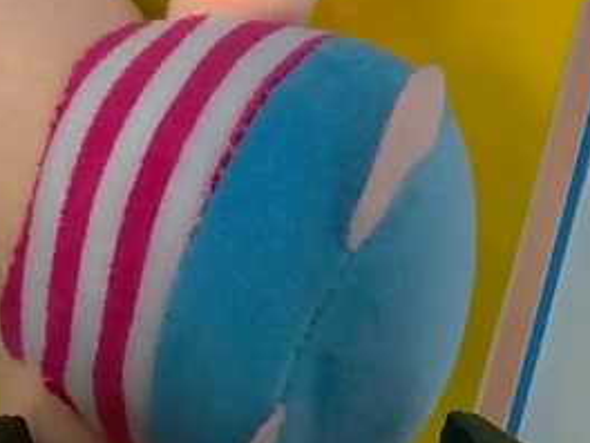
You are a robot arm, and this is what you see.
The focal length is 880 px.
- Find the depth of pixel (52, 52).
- 150 mm
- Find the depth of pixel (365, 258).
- 134 mm
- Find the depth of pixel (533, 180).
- 197 mm
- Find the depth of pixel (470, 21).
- 212 mm
